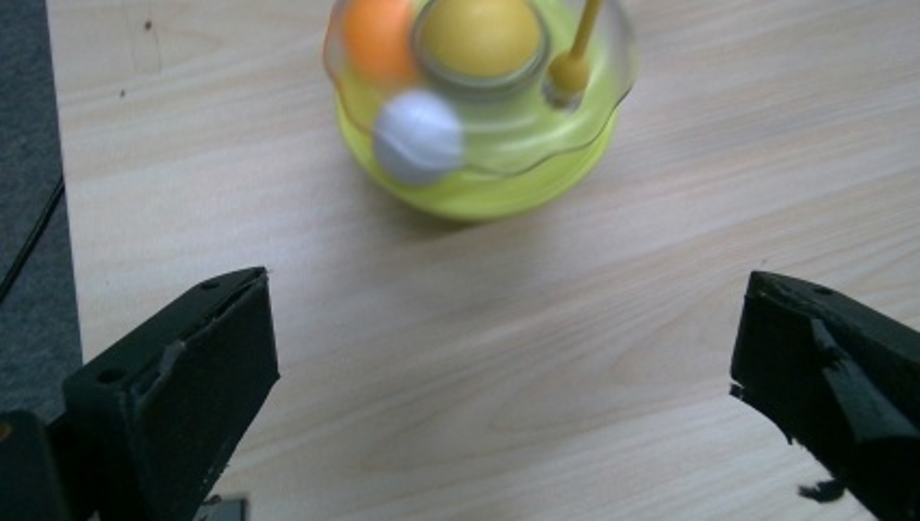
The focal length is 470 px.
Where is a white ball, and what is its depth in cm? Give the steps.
Position in the image: (419, 133)
Edges: (398, 96), (437, 176)
Span in the image = sqrt((437 - 398)**2 + (176 - 96)**2) = 89 px
Real span ~ 2.3 cm
Depth = focal length * real span / span in the image = 470 * 2.3 / 89 = 12.1 cm
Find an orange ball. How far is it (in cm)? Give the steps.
Position in the image: (376, 37)
Edges: (343, 44), (409, 44)
Span in the image = 409 - 343 = 66 px
Real span ~ 1.8 cm
Depth = focal length * real span / span in the image = 470 * 1.8 / 66 = 12.8 cm
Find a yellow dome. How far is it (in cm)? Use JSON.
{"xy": [480, 37], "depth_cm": 12.2}
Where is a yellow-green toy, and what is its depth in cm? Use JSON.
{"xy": [478, 103], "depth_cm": 12.0}
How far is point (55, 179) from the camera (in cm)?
80.9
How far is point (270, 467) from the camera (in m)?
0.140
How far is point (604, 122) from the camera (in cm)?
12.9
